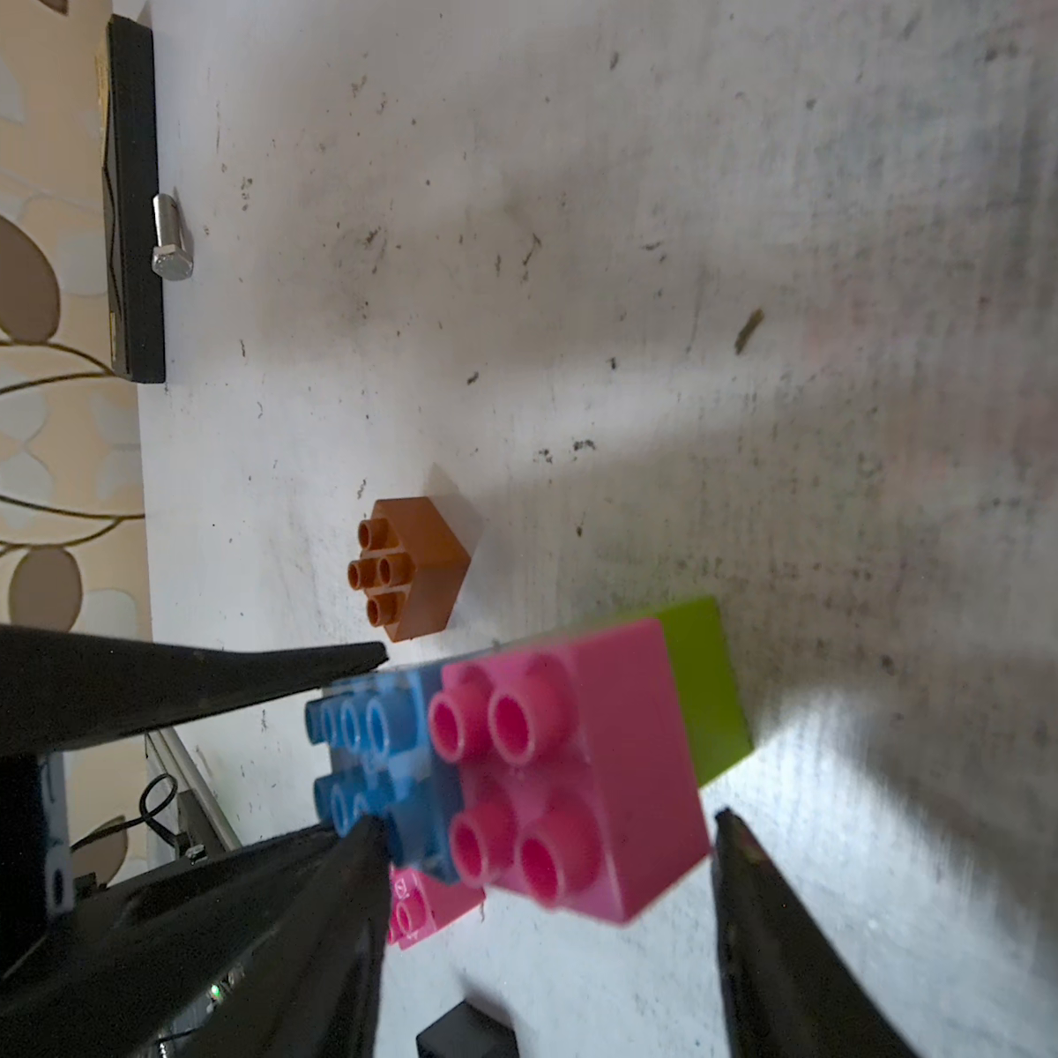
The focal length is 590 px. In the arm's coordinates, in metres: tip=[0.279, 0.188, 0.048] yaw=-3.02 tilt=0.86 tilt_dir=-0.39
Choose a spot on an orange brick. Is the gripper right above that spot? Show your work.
Orange brick: at (410, 567)
Spot straight below the gripper: (556, 854)
Error right in the image ≈ -0.090 m
Error up in the image ≈ 0.030 m
Image right, in the arm's axes = (cos(yaw), sin(yaw)) = (cos(-3.02), sin(-3.02)) = (-0.993, -0.121)
Image up, in the arm's axes = (-sin(yaw), cos(yaw)) = (0.121, -0.993)
Move = error right × image right + error up × image up = -0.090 × (-0.993, -0.121) + 0.030 × (0.121, -0.993) = (0.093, -0.019) m
Target = tip + move = (0.279, 0.188) + (0.093, -0.019) = (0.372, 0.169) m
Length of the move = √(0.093² + (-0.019)²) = 0.095 m
Lined up (within 0.02 m)? 0.095 ≥ 0.02, so no
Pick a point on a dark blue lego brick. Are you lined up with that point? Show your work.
Dark blue lego brick: at (387, 777)
Spot straight below the gripper: (556, 854)
Error right in the image ≈ -0.025 m
Error up in the image ≈ 0.009 m
Image right, in the arm's axes = (cos(yaw), sin(yaw)) = (cos(-3.02), sin(-3.02)) = (-0.993, -0.121)
Image up, in the arm's axes = (-sin(yaw), cos(yaw)) = (0.121, -0.993)
Move = error right × image right + error up × image up = -0.025 × (-0.993, -0.121) + 0.009 × (0.121, -0.993) = (0.026, -0.006) m
Target = tip + move = (0.279, 0.188) + (0.026, -0.006) = (0.305, 0.182) m
Length of the move = √(0.026² + (-0.006)²) = 0.027 m
Lined up (within 0.02 m)? 0.027 ≥ 0.02, so no
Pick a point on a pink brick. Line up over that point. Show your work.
Pink brick: at (592, 762)
Spot straight below the gripper: (556, 854)
Error right in the image ≈ 0.017 m
Error up in the image ≈ 0.023 m
Image right, in the arm's axes = (cos(yaw), sin(yaw)) = (cos(-3.02), sin(-3.02)) = (-0.993, -0.121)
Image up, in the arm's axes = (-sin(yaw), cos(yaw)) = (0.121, -0.993)
Move = error right × image right + error up × image up = 0.017 × (-0.993, -0.121) + 0.023 × (0.121, -0.993) = (-0.014, -0.025) m
Target = tip + move = (0.279, 0.188) + (-0.014, -0.025) = (0.265, 0.163) m
Length of the move = √((-0.014)² + (-0.025)²) = 0.029 m
Lined up before moving (within 0.02 m)? 0.029 ≥ 0.02, so no
